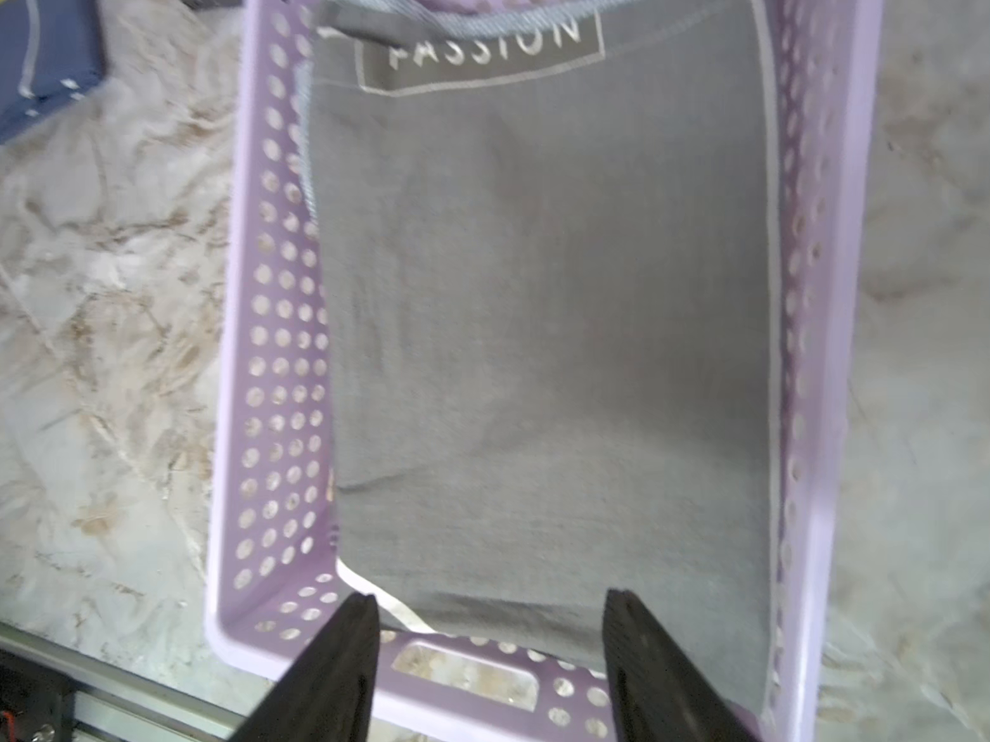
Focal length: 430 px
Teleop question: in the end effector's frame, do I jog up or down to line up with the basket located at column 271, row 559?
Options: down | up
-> down
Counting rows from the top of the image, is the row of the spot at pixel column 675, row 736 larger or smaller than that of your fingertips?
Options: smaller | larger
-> larger
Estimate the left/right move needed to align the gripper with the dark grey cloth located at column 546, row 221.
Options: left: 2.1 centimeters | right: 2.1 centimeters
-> right: 2.1 centimeters
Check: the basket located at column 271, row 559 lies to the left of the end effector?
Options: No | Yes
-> Yes
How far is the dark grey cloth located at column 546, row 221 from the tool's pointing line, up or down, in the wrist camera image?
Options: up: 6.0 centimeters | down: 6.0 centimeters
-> up: 6.0 centimeters
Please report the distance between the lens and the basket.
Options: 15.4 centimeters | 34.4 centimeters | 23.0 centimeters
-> 23.0 centimeters
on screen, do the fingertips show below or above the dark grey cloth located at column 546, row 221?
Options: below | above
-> below
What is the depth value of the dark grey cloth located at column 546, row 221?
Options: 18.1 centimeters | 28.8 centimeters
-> 18.1 centimeters
